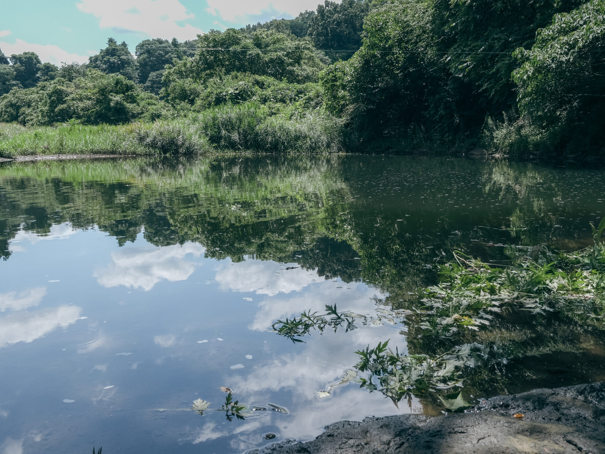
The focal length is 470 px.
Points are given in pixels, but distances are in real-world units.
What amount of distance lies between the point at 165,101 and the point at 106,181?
31.6m

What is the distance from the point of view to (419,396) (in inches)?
99.9

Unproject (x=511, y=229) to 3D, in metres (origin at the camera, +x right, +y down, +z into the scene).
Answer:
(2.94, 0.03, 6.44)

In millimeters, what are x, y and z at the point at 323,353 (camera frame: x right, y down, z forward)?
(145, 849, 3113)

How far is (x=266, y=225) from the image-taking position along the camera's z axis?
7.26 meters

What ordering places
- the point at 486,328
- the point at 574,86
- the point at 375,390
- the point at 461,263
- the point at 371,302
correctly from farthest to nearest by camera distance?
the point at 574,86, the point at 461,263, the point at 371,302, the point at 486,328, the point at 375,390

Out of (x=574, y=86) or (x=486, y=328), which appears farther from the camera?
(x=574, y=86)

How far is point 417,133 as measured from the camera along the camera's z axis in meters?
25.7

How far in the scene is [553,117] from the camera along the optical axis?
1668cm

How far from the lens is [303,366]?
2.94 m

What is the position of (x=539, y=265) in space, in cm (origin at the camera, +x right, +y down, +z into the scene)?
(224, 36, 431)

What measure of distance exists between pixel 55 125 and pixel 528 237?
3993 centimetres

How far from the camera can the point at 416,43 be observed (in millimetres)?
24226

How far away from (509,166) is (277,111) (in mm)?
18119

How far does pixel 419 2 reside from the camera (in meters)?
24.7

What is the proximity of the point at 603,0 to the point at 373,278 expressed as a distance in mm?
13068

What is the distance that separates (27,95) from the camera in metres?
49.3

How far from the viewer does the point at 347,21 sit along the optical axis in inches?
2503

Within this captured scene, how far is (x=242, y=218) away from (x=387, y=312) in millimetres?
4482

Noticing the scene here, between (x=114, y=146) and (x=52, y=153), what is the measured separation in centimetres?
302

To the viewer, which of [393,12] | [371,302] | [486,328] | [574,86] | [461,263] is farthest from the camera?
[393,12]

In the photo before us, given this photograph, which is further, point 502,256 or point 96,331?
point 502,256

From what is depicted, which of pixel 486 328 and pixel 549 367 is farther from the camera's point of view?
pixel 486 328
